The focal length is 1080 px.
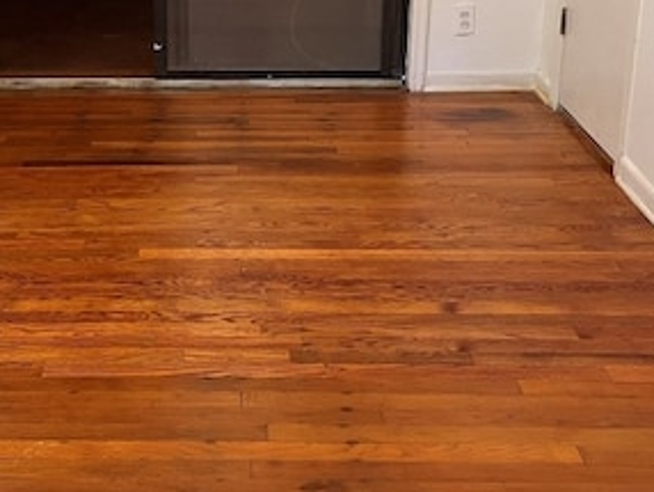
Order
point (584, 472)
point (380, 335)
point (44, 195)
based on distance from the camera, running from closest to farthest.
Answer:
1. point (584, 472)
2. point (380, 335)
3. point (44, 195)

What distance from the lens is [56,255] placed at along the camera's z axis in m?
2.83

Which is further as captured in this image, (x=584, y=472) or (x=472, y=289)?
(x=472, y=289)

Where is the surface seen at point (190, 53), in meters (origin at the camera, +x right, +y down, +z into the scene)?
(-0.54, -0.76, 4.23)

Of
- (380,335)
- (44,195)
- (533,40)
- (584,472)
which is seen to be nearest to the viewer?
(584,472)

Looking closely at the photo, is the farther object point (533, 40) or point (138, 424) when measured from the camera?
point (533, 40)

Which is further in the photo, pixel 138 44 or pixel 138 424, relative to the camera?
pixel 138 44

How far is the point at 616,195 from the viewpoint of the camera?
335 centimetres

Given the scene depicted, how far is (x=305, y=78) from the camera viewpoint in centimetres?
428

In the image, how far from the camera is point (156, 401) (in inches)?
88.2

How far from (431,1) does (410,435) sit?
7.62ft

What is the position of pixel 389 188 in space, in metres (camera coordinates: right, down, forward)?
(0.19, -0.18, 3.34)

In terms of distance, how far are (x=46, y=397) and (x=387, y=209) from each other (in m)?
1.29

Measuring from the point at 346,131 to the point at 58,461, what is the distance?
6.60ft

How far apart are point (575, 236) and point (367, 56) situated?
149cm

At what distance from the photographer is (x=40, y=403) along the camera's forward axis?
2208 millimetres

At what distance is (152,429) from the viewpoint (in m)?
2.16

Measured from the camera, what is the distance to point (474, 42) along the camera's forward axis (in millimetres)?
4199

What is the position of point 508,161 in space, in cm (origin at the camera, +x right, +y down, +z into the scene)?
(58, -28, 359)

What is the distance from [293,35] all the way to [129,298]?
1895 mm

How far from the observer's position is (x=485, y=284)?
279 centimetres

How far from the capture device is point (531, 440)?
87.0 inches

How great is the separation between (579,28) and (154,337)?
6.85 feet
